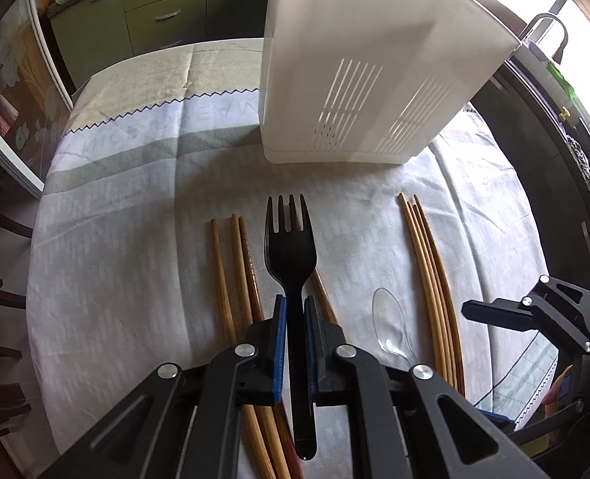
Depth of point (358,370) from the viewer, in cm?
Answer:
7 centimeters
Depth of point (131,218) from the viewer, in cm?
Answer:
15 centimeters
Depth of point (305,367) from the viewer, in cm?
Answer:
10 centimeters
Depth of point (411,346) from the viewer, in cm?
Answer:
15 centimeters
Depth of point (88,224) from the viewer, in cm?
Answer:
14 centimeters
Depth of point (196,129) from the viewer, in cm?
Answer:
18 centimeters
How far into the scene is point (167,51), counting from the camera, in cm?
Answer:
22 centimeters
